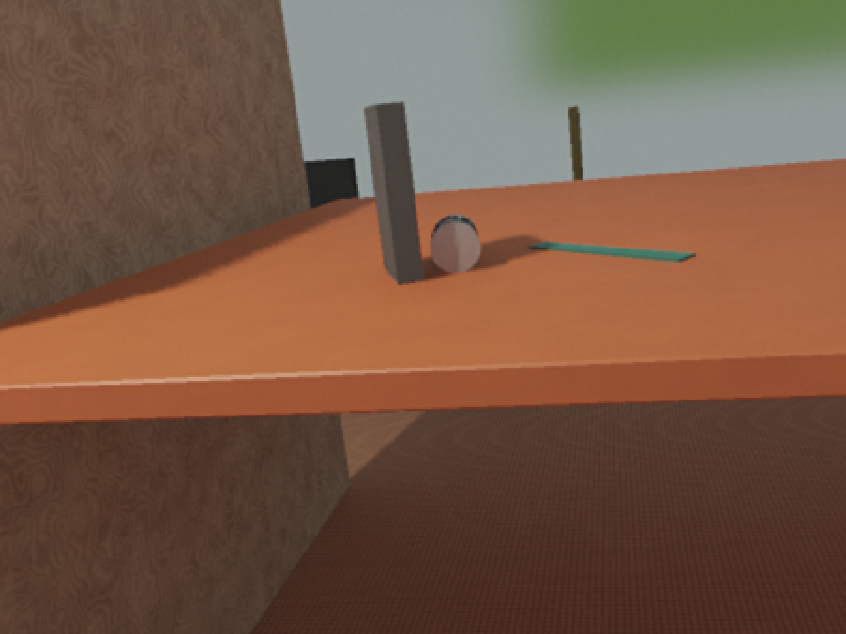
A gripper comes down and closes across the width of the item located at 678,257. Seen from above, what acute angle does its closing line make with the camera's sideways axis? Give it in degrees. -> 36 deg.
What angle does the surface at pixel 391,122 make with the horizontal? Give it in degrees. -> 90 deg.
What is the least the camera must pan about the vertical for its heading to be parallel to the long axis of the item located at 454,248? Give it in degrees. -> 4 deg.
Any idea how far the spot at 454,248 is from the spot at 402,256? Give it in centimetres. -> 6 cm.
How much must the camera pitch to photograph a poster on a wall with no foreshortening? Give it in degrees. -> 14 deg.
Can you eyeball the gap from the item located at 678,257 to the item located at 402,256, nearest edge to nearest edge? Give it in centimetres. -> 14 cm.
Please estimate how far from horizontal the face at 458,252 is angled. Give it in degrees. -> 90 deg.
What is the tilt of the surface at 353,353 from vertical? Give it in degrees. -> 90 deg.
